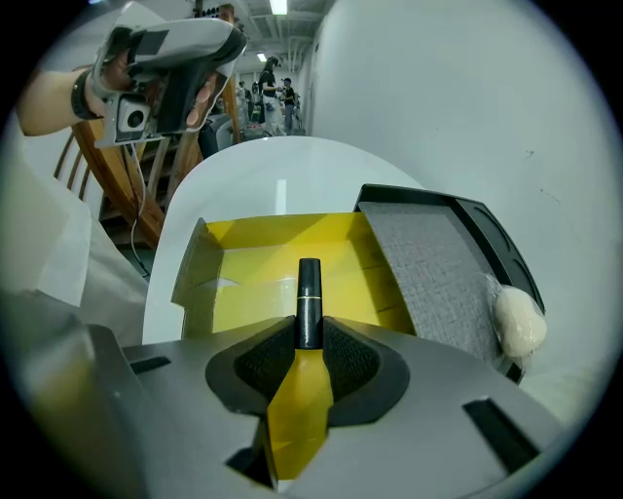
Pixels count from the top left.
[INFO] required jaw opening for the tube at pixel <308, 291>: 2.1 cm
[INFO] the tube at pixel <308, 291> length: 7.8 cm
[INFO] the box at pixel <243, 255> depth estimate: 15.4 cm
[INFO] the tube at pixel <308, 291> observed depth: 12.3 cm
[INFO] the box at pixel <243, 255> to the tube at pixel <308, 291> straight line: 8.4 cm
